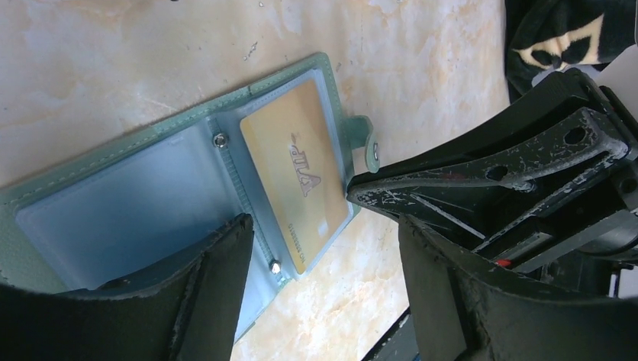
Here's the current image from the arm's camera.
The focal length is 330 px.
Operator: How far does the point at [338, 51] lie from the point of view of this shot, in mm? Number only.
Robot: 189
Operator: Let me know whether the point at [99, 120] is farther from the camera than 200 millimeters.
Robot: Nope.
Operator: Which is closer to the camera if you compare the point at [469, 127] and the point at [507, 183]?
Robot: point at [507, 183]
